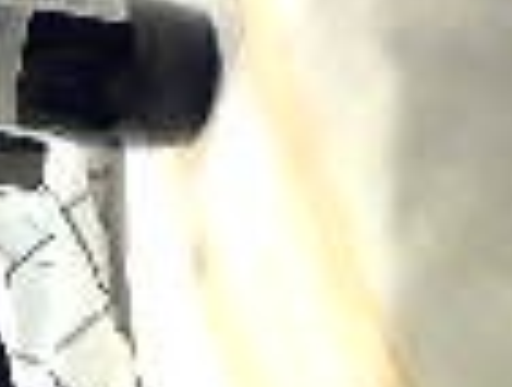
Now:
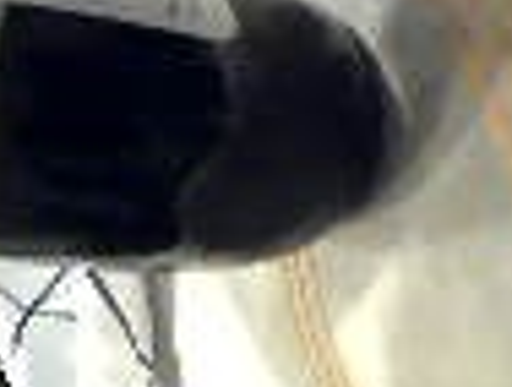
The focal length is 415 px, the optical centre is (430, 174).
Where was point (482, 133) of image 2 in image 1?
[250, 53]
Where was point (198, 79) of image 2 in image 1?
[110, 36]
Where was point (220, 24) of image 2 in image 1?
[122, 13]
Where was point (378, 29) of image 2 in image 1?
[219, 13]
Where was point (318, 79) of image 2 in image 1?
[173, 37]
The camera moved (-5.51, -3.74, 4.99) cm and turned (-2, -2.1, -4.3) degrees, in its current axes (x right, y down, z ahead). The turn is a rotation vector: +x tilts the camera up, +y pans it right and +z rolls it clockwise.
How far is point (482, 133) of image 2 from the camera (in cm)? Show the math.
Match in image 1: (250, 53)
Lens distortion: too large to triangulate
Depth ≈ 6.7 cm
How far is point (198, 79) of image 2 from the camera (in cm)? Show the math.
Match in image 1: (110, 36)
Lens distortion: too large to triangulate
Depth ≈ 4.9 cm
